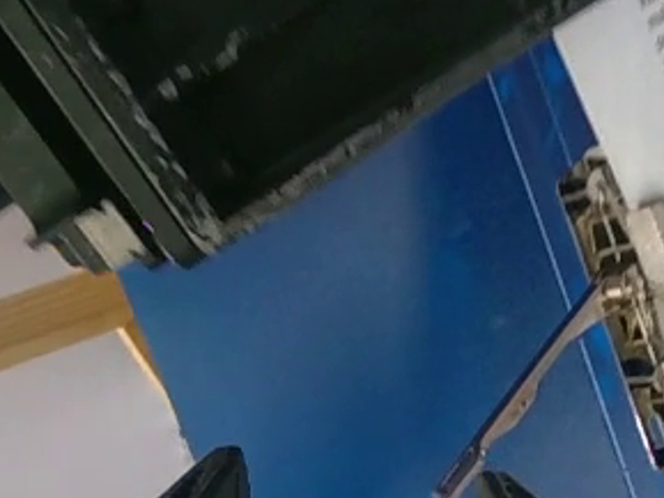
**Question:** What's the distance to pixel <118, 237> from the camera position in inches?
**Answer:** about 5.3 in

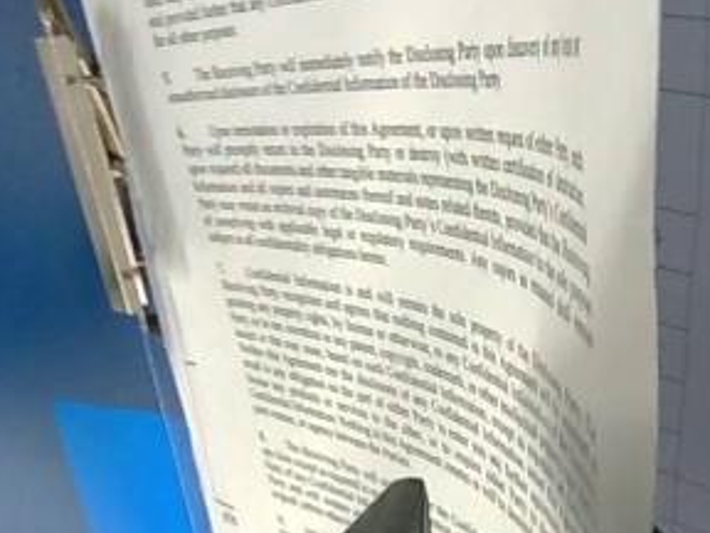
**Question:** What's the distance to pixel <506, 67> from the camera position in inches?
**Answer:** about 6.3 in

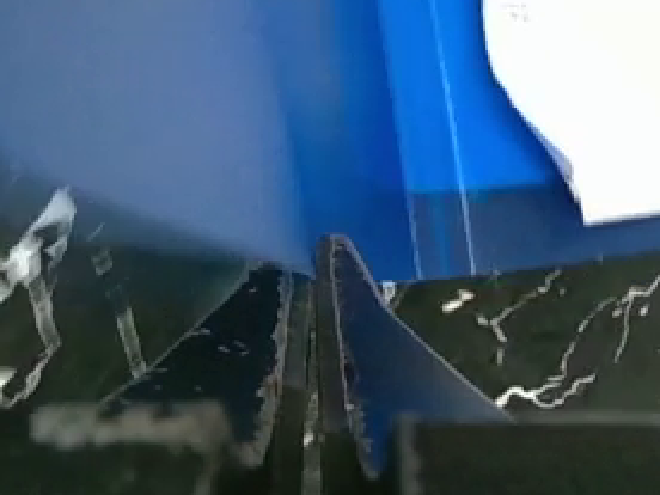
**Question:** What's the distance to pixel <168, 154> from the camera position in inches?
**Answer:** about 9.2 in

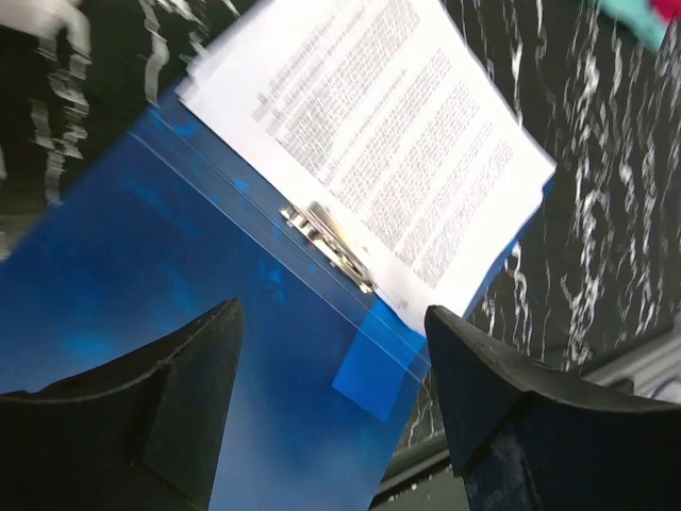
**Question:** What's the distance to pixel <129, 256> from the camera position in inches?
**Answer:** about 10.2 in

